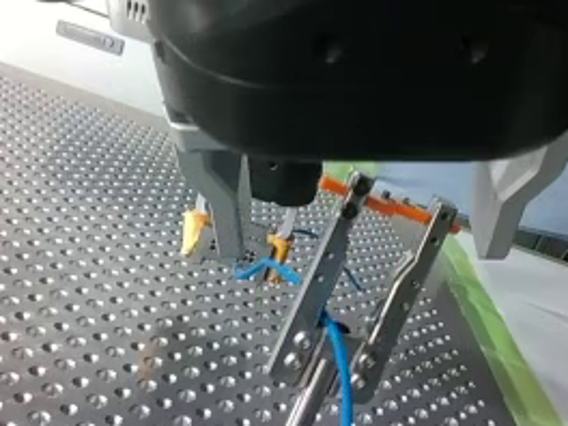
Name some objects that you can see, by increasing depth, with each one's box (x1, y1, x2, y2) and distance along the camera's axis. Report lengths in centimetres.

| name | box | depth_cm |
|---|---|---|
| metal clamp | [269, 172, 374, 385] | 17.9 |
| metal clamp | [351, 200, 456, 404] | 18.3 |

